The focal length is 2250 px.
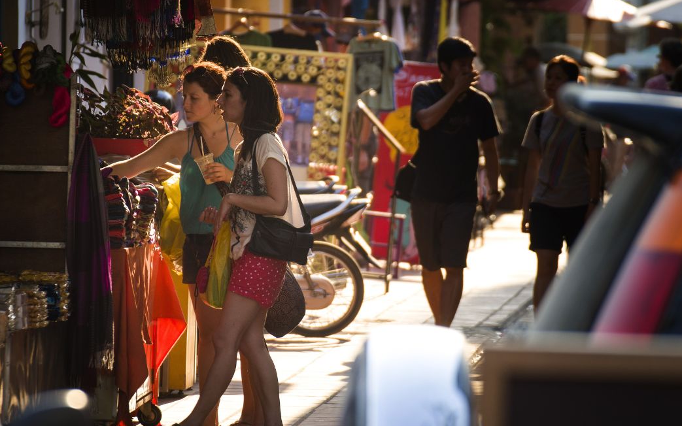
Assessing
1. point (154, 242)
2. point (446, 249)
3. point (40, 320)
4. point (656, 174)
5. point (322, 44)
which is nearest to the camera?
point (656, 174)

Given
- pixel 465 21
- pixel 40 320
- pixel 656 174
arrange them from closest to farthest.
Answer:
pixel 656 174
pixel 40 320
pixel 465 21

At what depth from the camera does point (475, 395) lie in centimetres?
603

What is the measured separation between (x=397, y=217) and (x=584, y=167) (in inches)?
313

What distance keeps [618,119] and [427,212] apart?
442 inches

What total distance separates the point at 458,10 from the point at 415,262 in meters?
12.7

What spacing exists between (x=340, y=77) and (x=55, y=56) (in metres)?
12.7

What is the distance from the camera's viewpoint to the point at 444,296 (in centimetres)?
1558

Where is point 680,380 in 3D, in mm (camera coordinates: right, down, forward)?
(587, 290, 3893)

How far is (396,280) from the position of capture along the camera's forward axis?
81.6 feet

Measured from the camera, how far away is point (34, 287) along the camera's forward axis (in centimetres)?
1023

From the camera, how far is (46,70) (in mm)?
10695

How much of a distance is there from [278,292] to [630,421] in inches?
286

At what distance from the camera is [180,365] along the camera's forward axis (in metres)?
13.3

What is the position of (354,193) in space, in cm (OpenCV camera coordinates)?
(12, -17, 1938)

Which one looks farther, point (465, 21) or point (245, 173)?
point (465, 21)

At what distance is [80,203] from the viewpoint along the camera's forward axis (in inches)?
418

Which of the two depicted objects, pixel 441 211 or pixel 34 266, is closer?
pixel 34 266

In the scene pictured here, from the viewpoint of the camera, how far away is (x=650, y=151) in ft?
15.1

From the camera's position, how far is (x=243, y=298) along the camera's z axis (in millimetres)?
10797

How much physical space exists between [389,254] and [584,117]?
17.6m

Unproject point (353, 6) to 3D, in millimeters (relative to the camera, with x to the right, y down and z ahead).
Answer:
(176, -2936, 31927)

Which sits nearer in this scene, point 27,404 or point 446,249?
point 27,404
